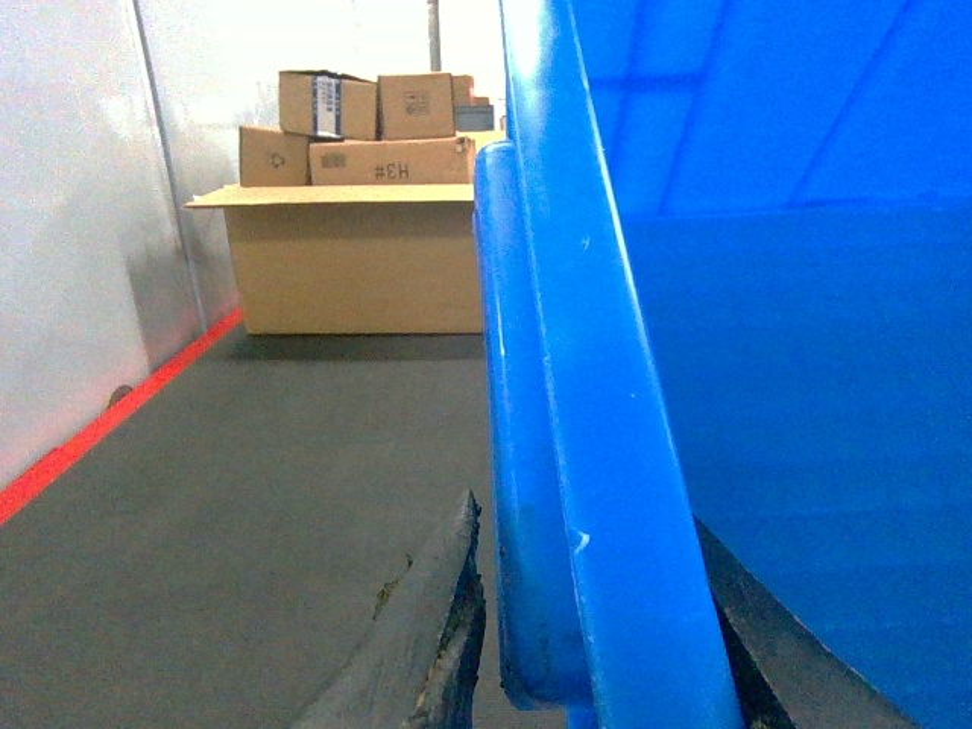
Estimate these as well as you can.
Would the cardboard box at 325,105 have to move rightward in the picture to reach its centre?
yes
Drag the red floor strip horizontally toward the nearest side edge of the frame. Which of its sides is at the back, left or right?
right
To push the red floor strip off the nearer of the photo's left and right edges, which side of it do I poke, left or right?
right
